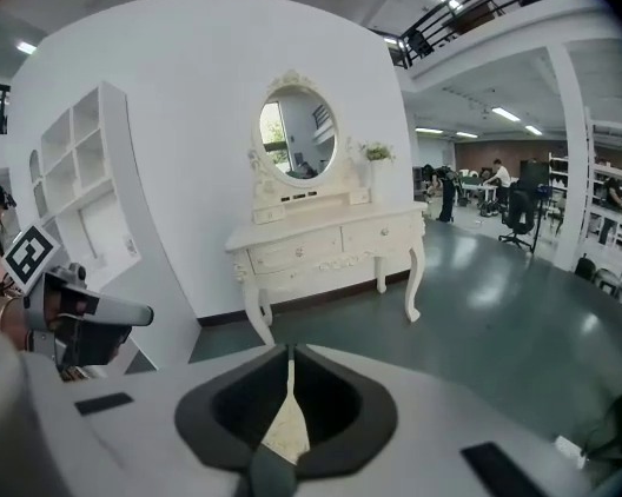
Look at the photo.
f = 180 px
The camera's distance to the table at column 323, row 246 comes out to 74.8 centimeters.
Comparing how far the point at column 185, row 231 and the point at column 218, row 297 are from the camera, the farther is the point at column 218, row 297.
Relative to the camera, the point at column 196, row 265 sits at a depth of 106.6 centimeters.
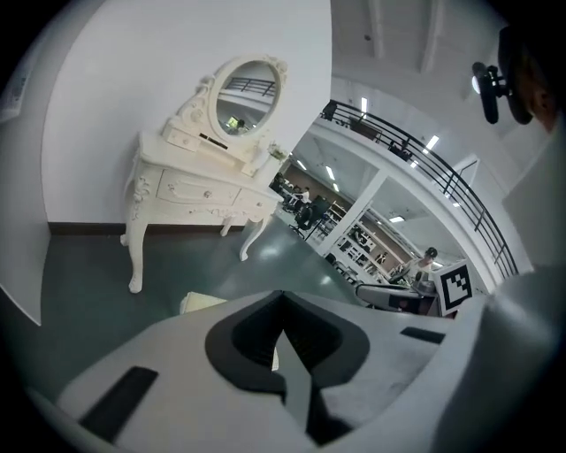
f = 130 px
The camera's distance to the point at column 205, row 281 comes out to 87.7 centimeters.
Comparing how far the point at column 385, row 125 and the dressing table at column 200, row 181 are from the camera, the farther is the point at column 385, row 125.
Relative to the camera, the point at column 352, row 134 sits at a depth of 241.4 centimeters.
